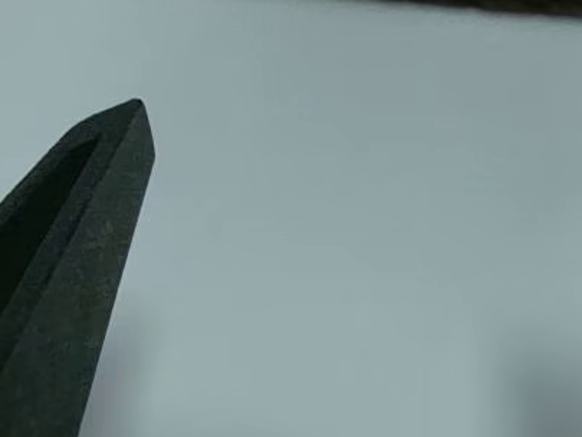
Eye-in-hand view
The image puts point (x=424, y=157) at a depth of 25.9 cm.
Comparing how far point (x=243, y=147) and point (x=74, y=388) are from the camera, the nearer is point (x=74, y=388).
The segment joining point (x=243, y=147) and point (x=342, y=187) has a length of 3.0 cm.
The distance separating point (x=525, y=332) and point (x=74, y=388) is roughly 14.2 cm.
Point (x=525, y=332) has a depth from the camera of 22.2 cm.
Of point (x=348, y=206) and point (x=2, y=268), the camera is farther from point (x=348, y=206).
